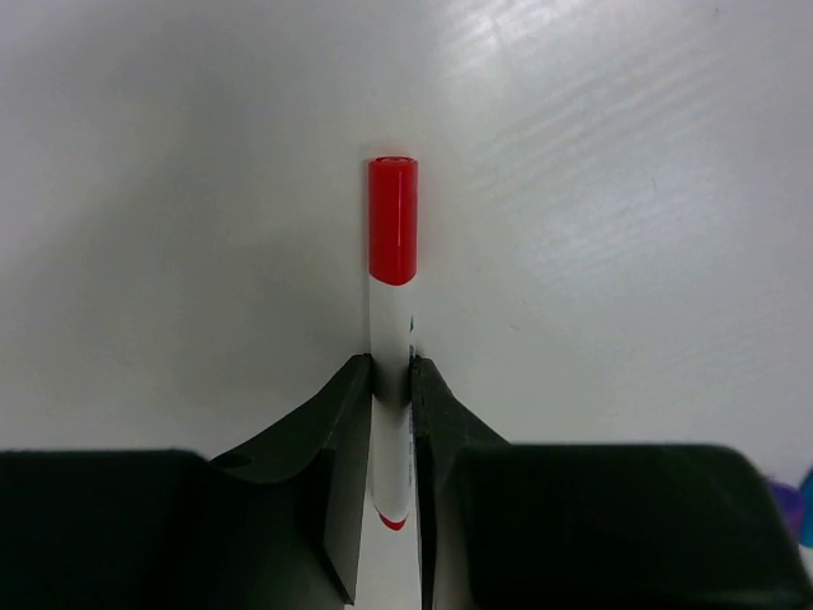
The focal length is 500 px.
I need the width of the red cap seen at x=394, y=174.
Approx. 1.1 centimetres

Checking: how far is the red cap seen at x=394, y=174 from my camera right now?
Approx. 11.6 centimetres

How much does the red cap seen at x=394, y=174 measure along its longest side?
Approx. 3.2 centimetres

